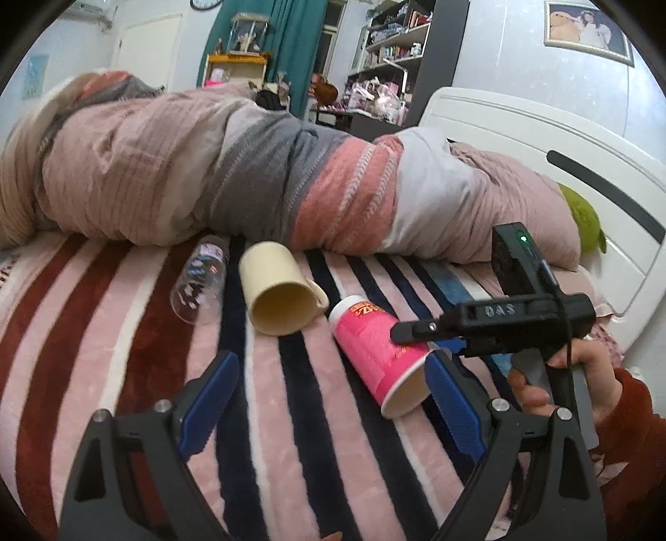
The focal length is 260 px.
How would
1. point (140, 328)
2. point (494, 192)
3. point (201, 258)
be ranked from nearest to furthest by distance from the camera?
point (140, 328)
point (201, 258)
point (494, 192)

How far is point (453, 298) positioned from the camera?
42.5 centimetres

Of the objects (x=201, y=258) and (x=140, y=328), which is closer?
(x=140, y=328)

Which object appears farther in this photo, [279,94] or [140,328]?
[279,94]

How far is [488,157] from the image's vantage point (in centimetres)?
46.5

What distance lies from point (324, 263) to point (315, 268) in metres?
0.025

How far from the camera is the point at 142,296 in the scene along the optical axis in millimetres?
271

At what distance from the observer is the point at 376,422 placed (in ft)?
0.721

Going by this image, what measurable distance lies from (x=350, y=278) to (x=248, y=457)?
1.002ft

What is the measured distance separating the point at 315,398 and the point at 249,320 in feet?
0.414

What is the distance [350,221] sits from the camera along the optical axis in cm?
38.2

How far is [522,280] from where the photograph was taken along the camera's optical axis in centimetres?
17.4

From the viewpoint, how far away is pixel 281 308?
0.306 meters

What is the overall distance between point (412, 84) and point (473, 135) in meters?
0.698

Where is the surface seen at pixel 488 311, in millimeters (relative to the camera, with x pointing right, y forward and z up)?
(111, 157, -22)

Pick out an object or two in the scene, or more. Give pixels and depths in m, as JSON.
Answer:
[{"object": "cream mug", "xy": [279, 296], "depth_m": 0.311}, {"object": "striped bed", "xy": [125, 354], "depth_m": 0.201}, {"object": "small bottle", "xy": [200, 283], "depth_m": 0.261}]

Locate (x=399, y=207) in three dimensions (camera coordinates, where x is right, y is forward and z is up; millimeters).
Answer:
(107, 384, 117)

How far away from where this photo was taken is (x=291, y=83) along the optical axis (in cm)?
204.0
